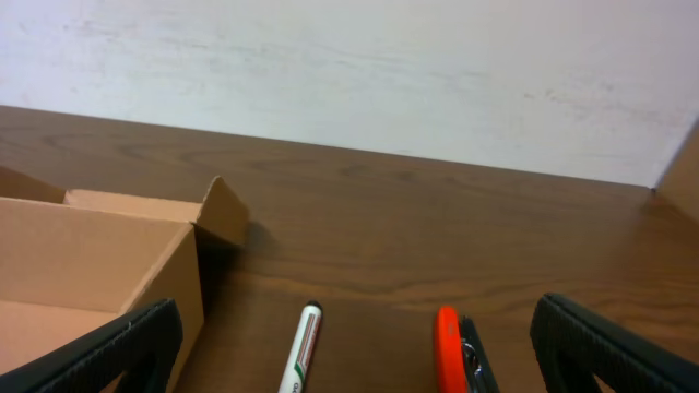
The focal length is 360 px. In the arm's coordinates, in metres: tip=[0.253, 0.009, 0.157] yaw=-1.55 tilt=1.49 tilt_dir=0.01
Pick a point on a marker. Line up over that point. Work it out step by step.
Marker: pixel (311, 314)
Spot straight below the gripper: below the image
Error right in the image ≈ -0.014 m
Error up in the image ≈ 0.140 m
Image right, in the arm's axes = (cos(yaw), sin(yaw)) = (cos(-1.55), sin(-1.55)) = (0.021, -1.000)
Image up, in the arm's axes = (-sin(yaw), cos(yaw)) = (1.000, 0.021)
Move = error right × image right + error up × image up = -0.014 × (0.021, -1.000) + 0.140 × (1.000, 0.021) = (0.140, 0.017) m
Goal = tip + move = (0.253, 0.009) + (0.140, 0.017) = (0.393, 0.026) m
Distance to move = √(0.140² + 0.017²) = 0.141 m
Lined up before the move (within 0.02 m)? 0.141 ≥ 0.02, so no
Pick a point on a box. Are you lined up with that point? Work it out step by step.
Box: pixel (98, 247)
Spot straight below the gripper: below the image
Error right in the image ≈ -0.169 m
Error up in the image ≈ 0.134 m
Image right, in the arm's axes = (cos(yaw), sin(yaw)) = (cos(-1.55), sin(-1.55)) = (0.021, -1.000)
Image up, in the arm's axes = (-sin(yaw), cos(yaw)) = (1.000, 0.021)
Move = error right × image right + error up × image up = -0.169 × (0.021, -1.000) + 0.134 × (1.000, 0.021) = (0.130, 0.172) m
Goal = tip + move = (0.253, 0.009) + (0.130, 0.172) = (0.383, 0.181) m
Distance to move = √(0.130² + 0.172²) = 0.216 m
Lined up (within 0.02 m)? 0.216 ≥ 0.02, so no
